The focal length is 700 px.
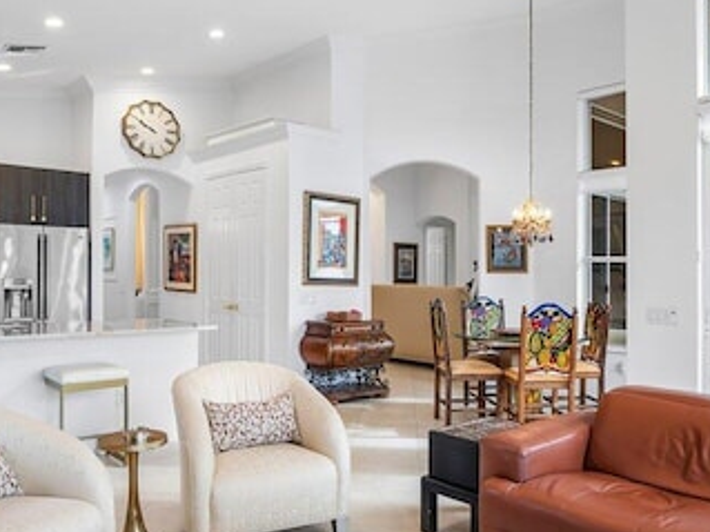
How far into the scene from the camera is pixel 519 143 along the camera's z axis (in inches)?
262

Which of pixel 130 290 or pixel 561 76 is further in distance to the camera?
pixel 130 290

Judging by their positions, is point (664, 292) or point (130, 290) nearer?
point (664, 292)

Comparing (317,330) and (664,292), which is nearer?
(664,292)

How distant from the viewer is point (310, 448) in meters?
3.37

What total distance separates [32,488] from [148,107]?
607 cm

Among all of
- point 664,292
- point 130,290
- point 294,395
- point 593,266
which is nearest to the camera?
point 294,395

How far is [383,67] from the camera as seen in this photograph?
23.9 feet

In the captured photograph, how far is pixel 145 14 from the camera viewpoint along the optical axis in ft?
20.2

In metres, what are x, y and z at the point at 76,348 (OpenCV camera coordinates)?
(-1.89, 0.56, 4.90)

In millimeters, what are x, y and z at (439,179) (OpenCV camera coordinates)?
(1540, -1550, 12392)

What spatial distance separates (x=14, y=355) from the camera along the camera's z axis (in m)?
4.65

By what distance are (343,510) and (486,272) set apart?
13.1ft

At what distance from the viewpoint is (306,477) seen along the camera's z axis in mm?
3120

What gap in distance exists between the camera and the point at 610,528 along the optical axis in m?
2.38

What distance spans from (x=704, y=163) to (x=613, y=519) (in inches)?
101

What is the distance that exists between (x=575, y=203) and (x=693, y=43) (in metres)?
2.30

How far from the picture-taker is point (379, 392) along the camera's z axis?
22.6 feet

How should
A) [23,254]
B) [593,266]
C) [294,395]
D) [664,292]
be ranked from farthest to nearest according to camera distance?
1. [23,254]
2. [593,266]
3. [664,292]
4. [294,395]

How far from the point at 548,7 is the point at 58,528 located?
19.0ft

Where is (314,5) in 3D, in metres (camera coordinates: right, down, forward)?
(-0.33, -2.28, 6.18)

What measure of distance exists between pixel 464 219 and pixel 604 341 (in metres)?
7.20

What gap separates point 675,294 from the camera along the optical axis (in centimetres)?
410
